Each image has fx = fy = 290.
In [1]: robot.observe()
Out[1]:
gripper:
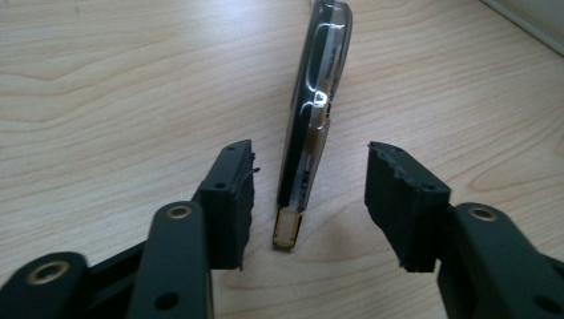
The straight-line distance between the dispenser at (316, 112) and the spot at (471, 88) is 12 cm.
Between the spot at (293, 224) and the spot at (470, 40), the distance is 17 cm.
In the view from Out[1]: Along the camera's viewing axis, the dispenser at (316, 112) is 9 cm out.
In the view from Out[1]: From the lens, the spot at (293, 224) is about 11 cm away.
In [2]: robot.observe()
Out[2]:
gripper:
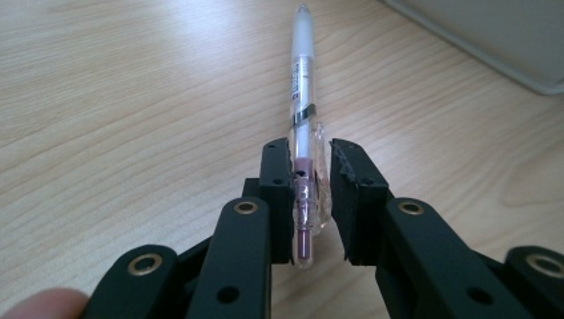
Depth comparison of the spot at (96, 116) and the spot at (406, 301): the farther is the spot at (96, 116).
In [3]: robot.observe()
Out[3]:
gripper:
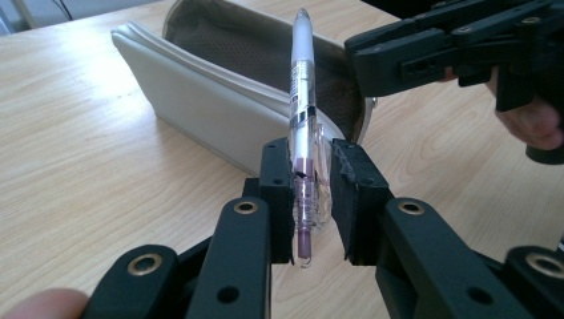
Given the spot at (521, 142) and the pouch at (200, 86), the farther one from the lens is the spot at (521, 142).
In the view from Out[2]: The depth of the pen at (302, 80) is 12 cm.
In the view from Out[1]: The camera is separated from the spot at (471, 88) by 16 cm.
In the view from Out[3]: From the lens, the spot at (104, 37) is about 39 cm away.
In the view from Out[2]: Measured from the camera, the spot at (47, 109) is 14 cm away.
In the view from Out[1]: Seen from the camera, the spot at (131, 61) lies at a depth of 15 cm.
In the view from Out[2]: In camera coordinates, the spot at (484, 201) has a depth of 13 cm.
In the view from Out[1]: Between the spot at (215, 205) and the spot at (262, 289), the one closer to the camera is the spot at (215, 205).
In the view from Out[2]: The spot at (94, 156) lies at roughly 13 cm from the camera.
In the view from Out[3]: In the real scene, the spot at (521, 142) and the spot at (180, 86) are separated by 37 cm, point to point.
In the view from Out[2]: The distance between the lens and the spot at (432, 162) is 14 cm.
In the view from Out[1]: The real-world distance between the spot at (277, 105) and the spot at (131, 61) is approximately 8 cm.
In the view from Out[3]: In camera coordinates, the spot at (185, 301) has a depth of 6 cm.
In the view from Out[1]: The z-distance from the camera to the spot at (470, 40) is 18 cm.
